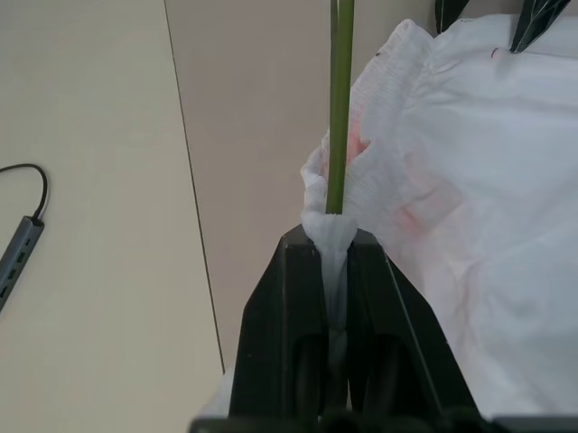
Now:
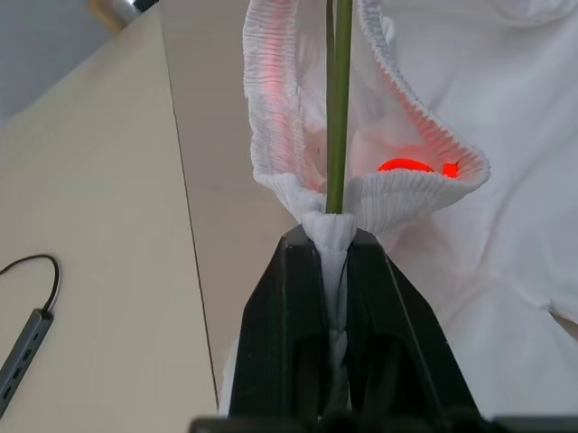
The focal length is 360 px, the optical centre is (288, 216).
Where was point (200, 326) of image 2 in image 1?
[192, 236]
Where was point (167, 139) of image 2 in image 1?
[160, 46]
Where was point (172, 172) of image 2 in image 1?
[166, 82]
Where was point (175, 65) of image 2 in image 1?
out of view
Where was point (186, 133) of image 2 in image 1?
[180, 39]
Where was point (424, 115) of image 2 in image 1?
moved
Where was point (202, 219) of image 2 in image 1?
[197, 132]
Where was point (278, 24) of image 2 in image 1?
out of view
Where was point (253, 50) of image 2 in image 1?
out of view
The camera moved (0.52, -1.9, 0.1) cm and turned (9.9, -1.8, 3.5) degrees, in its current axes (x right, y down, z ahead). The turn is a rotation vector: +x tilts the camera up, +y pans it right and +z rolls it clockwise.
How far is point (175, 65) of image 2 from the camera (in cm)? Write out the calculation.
Match in image 1: out of view, so can't triangulate
Depth by eye ≈ 51.0 cm
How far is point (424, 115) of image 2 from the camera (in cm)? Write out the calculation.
Match in image 1: it moved, so can't triangulate
Depth by eye ≈ 11.6 cm
